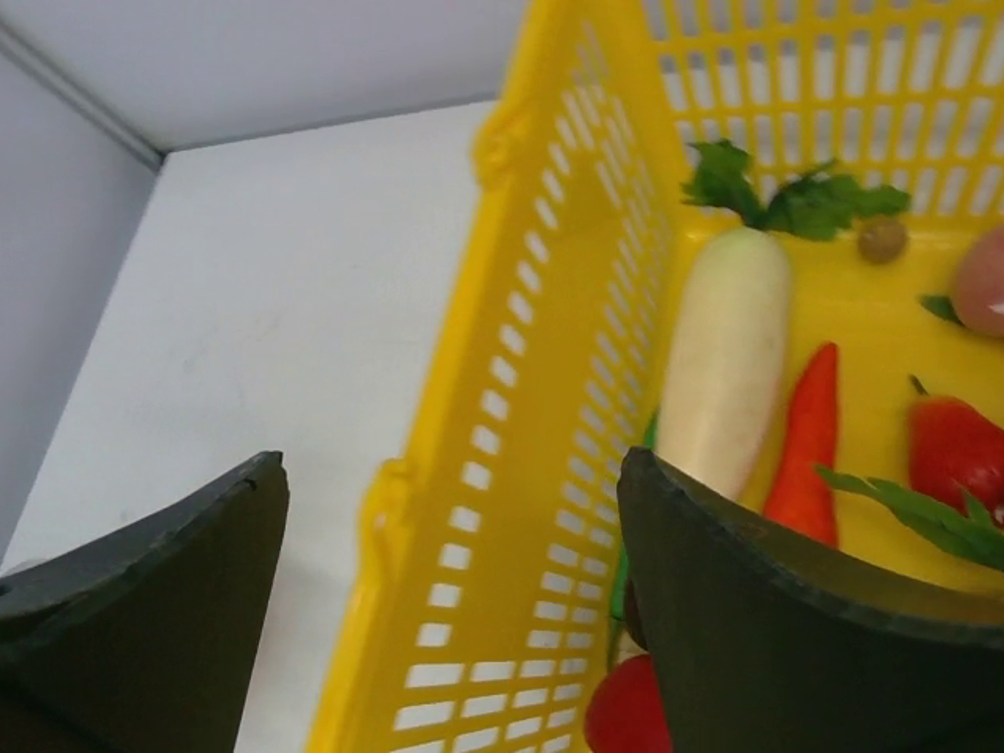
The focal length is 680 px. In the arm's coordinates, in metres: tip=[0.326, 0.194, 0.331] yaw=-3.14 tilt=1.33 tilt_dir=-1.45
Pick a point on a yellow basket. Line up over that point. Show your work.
Yellow basket: at (545, 345)
Where the gripper would land: (684, 605)
Offset right in the picture: about -0.024 m
Offset up in the picture: about 0.104 m
Picture right, in the arm's axes = (cos(yaw), sin(yaw)) = (cos(-3.14), sin(-3.14)) = (-1.000, -0.002)
Picture up, in the arm's axes = (-sin(yaw), cos(yaw)) = (0.002, -1.000)
Move = offset right * picture right + offset up * picture up = -0.024 * (-1.000, -0.002) + 0.104 * (0.002, -1.000) = (0.024, -0.104) m
Target = tip + move = (0.326, 0.194) + (0.024, -0.104) = (0.350, 0.090) m
Length of the move = sqrt(0.024^2 + (-0.104)^2) = 0.107 m
Lined up before moving (within 0.02 m)? 0.107 >= 0.02, so no
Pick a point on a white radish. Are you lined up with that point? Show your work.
White radish: at (728, 353)
Where the gripper would land: (684, 605)
Offset right in the picture: about 0.052 m
Offset up in the picture: about 0.132 m
Picture right, in the arm's axes = (cos(yaw), sin(yaw)) = (cos(-3.14), sin(-3.14)) = (-1.000, -0.002)
Picture up, in the arm's axes = (-sin(yaw), cos(yaw)) = (0.002, -1.000)
Move = offset right * picture right + offset up * picture up = 0.052 * (-1.000, -0.002) + 0.132 * (0.002, -1.000) = (-0.052, -0.132) m
Target = tip + move = (0.326, 0.194) + (-0.052, -0.132) = (0.274, 0.062) m
Length of the move = sqrt((-0.052)^2 + (-0.132)^2) = 0.142 m
Lined up (within 0.02 m)? 0.142 >= 0.02, so no
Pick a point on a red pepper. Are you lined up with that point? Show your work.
Red pepper: at (960, 447)
Where the gripper would land: (684, 605)
Offset right in the picture: about 0.151 m
Offset up in the picture: about 0.063 m
Picture right, in the arm's axes = (cos(yaw), sin(yaw)) = (cos(-3.14), sin(-3.14)) = (-1.000, -0.002)
Picture up, in the arm's axes = (-sin(yaw), cos(yaw)) = (0.002, -1.000)
Move = offset right * picture right + offset up * picture up = 0.151 * (-1.000, -0.002) + 0.063 * (0.002, -1.000) = (-0.151, -0.063) m
Target = tip + move = (0.326, 0.194) + (-0.151, -0.063) = (0.175, 0.131) m
Length of the move = sqrt((-0.151)^2 + (-0.063)^2) = 0.164 m
Lined up (within 0.02 m)? 0.164 >= 0.02, so no
